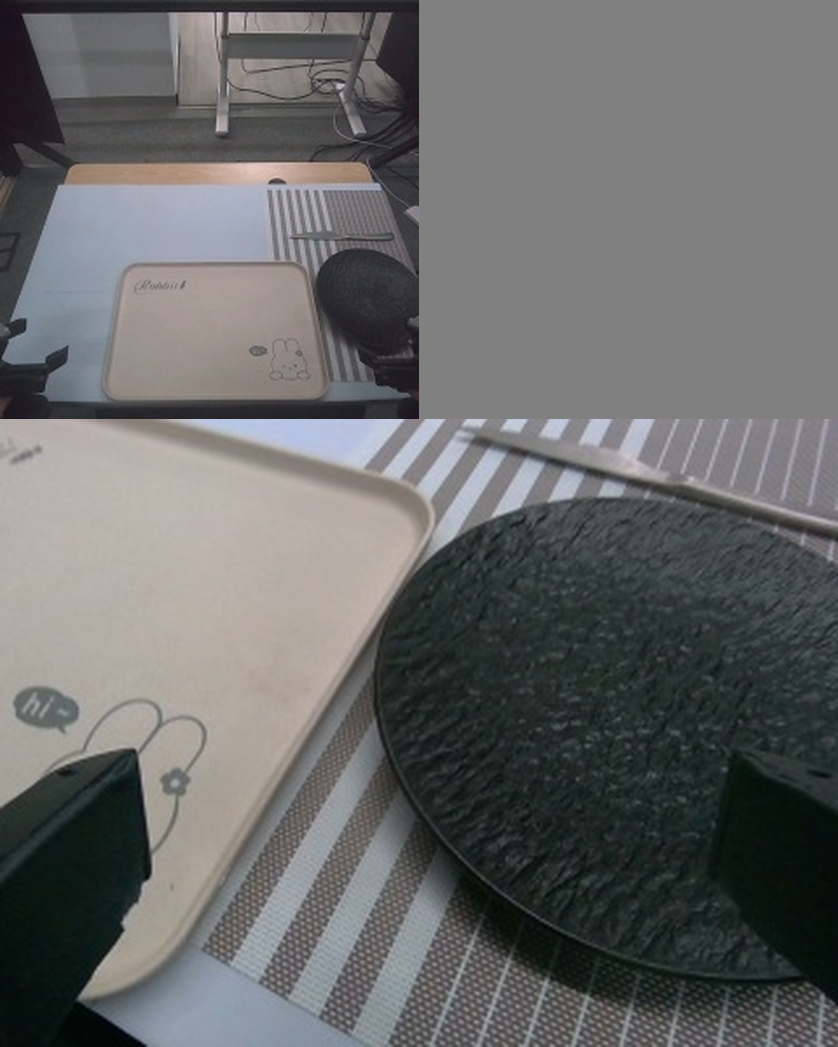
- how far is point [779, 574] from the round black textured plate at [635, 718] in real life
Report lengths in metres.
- 0.098 meters.
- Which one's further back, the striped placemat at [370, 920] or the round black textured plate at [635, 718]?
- The round black textured plate.
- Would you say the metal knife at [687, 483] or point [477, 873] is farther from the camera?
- The metal knife at [687, 483].
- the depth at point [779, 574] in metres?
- 0.254 meters.
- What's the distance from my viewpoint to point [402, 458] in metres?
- 0.322 meters.
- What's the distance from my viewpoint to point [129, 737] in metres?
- 0.224 meters.
